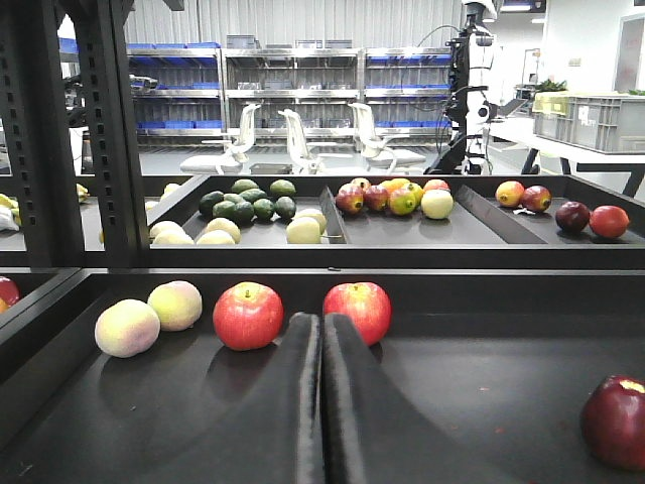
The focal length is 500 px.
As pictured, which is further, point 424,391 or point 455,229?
point 455,229

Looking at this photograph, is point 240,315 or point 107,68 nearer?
point 240,315

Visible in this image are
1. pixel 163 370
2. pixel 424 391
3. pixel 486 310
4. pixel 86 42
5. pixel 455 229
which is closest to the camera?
pixel 424 391

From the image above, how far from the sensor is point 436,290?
80.6cm

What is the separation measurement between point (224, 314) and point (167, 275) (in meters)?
0.178

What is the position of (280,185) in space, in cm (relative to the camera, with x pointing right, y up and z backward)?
(-11.6, 12.4, -151.1)

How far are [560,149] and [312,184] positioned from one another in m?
1.248

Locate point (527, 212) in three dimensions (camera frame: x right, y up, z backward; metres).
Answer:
(0.580, 0.038, -1.394)

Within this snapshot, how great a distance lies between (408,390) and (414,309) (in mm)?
218

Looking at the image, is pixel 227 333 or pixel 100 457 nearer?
pixel 100 457

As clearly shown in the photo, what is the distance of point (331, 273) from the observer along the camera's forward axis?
2.630 ft

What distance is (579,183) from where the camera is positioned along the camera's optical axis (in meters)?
1.473

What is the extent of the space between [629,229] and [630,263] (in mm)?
382

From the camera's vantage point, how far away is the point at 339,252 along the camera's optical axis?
90.4 cm

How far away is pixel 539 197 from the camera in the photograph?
1.357 metres

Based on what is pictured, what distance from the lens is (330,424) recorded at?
0.322ft

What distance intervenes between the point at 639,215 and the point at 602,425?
90.5 cm

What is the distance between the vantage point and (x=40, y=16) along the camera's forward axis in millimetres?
778

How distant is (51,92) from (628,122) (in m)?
1.983

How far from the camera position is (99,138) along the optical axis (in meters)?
0.778

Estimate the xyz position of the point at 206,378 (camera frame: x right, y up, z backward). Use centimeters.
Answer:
(-14.4, -19.6, -64.5)

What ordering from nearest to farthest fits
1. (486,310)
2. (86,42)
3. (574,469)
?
(574,469), (86,42), (486,310)

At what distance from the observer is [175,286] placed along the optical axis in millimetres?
756
